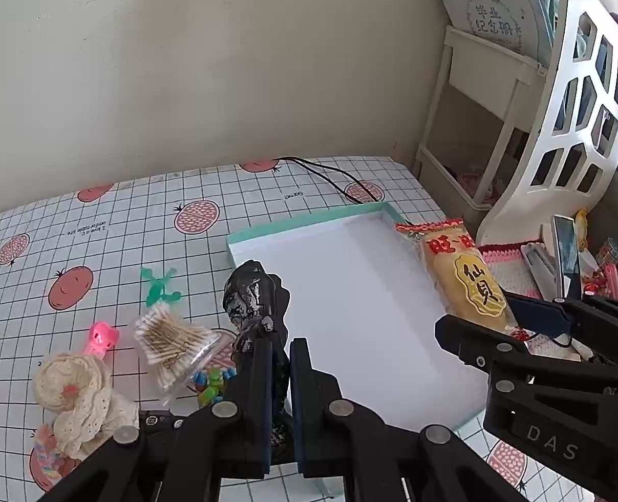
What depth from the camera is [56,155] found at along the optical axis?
16.67 inches

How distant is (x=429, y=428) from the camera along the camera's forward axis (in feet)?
0.224

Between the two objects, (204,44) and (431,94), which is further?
(431,94)

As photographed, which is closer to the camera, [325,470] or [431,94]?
[325,470]

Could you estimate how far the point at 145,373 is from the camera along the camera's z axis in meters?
0.258

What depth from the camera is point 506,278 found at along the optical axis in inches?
16.15

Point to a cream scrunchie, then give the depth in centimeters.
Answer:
[80,389], 18.3 centimeters

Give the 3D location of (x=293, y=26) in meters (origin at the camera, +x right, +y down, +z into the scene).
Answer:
(-0.014, -0.364, 0.416)

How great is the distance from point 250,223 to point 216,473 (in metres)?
0.376

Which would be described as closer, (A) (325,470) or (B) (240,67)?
(A) (325,470)

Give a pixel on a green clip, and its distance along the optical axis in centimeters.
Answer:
(160,286), 31.8 centimeters

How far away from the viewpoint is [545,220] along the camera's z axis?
471 millimetres

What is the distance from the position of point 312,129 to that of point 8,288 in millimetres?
585

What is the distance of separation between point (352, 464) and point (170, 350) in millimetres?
239

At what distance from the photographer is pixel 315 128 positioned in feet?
1.871

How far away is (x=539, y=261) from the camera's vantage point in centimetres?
42.8

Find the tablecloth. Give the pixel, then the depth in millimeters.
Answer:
(20, 273), 307 millimeters

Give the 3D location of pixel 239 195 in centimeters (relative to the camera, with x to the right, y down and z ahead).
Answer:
(-10.3, -8.4, 45.7)

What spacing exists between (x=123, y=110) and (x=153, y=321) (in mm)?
385

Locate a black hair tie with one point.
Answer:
(254, 299)

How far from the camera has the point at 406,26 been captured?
0.446 metres

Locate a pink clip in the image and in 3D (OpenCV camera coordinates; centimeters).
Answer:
(102,335), at (-19.8, 8.1, 24.7)
